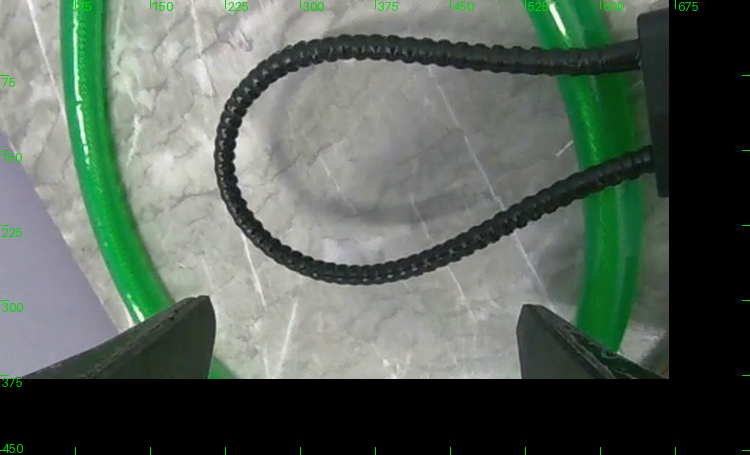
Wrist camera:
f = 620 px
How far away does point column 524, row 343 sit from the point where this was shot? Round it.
approx. 0.13 meters
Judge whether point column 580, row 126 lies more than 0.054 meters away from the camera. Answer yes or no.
yes
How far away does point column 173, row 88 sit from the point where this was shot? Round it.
approx. 0.20 meters
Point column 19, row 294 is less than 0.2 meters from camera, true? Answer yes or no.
no
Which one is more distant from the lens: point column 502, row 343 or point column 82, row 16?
point column 82, row 16
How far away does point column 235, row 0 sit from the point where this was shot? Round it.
approx. 0.18 meters
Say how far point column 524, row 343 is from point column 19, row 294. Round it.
approx. 0.23 meters
